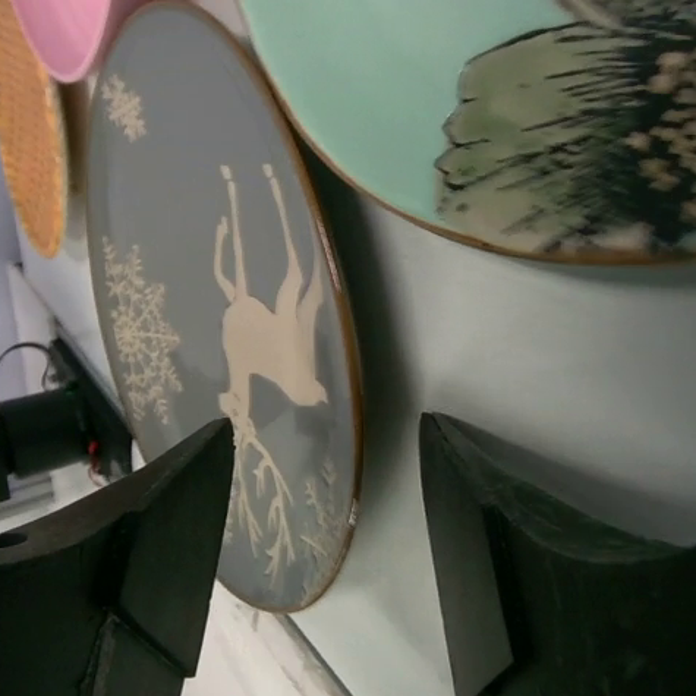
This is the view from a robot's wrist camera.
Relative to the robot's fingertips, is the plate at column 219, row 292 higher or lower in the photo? higher
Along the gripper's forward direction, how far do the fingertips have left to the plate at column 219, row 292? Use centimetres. 8.7 centimetres
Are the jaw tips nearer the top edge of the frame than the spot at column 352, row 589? yes
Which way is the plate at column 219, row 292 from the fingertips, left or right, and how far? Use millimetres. 45 millimetres left
